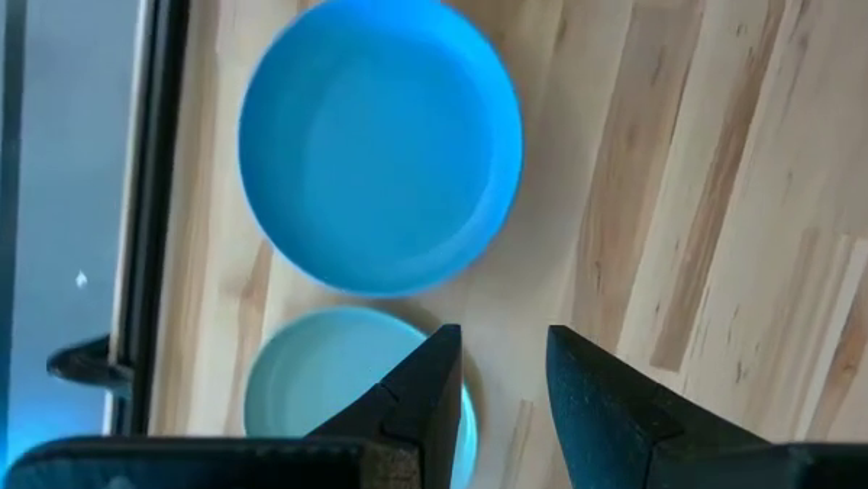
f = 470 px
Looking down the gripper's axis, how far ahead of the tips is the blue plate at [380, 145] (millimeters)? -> 248 mm
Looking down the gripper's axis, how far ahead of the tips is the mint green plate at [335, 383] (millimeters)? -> 218 mm
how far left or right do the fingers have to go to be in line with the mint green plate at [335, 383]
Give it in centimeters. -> left 11.4 cm
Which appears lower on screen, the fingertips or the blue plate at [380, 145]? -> the fingertips
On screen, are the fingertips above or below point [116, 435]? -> above
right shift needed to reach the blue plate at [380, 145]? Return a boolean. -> false
